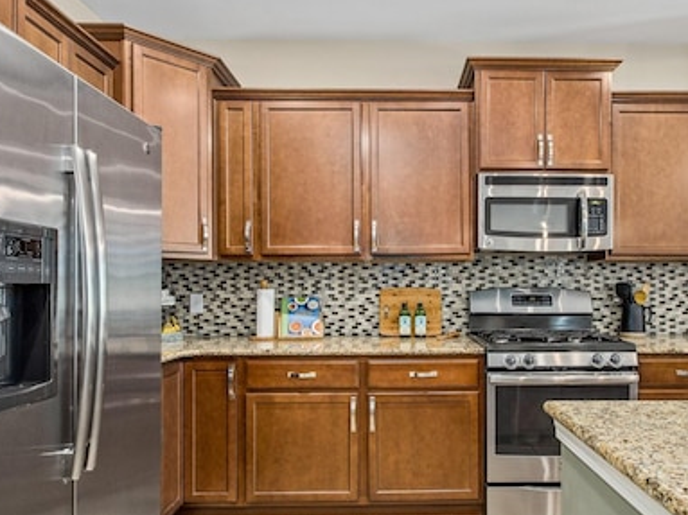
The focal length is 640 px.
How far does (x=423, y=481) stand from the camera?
3137mm

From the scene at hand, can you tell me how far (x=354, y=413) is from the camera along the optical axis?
3177 millimetres

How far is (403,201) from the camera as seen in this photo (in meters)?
3.50

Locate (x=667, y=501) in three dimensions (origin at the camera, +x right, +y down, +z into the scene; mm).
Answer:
(470, 355, 876)

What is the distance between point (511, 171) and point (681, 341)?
4.40ft

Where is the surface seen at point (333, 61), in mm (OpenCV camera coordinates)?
(-53, -1173, 3900)

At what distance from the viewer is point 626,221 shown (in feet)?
11.4

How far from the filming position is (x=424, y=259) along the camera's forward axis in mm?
3507

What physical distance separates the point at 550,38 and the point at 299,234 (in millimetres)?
1897

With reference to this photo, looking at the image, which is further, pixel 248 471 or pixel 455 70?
pixel 455 70

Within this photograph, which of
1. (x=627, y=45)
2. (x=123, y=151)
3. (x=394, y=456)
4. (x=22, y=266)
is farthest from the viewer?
(x=627, y=45)

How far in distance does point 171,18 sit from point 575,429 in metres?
3.20

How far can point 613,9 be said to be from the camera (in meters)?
3.36

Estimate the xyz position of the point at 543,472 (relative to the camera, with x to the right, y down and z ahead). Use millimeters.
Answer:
(982, 1060, 3024)

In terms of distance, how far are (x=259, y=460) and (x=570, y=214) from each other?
6.84 ft

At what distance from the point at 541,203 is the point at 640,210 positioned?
1.95 feet

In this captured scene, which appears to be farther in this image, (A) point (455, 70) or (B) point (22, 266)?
(A) point (455, 70)

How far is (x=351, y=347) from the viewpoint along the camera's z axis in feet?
10.8

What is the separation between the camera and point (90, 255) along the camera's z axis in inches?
65.0

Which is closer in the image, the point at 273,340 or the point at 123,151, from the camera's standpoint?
the point at 123,151

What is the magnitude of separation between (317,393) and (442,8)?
6.96 ft

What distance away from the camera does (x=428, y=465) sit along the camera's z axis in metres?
3.14

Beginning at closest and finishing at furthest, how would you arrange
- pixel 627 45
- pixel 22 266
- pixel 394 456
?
1. pixel 22 266
2. pixel 394 456
3. pixel 627 45
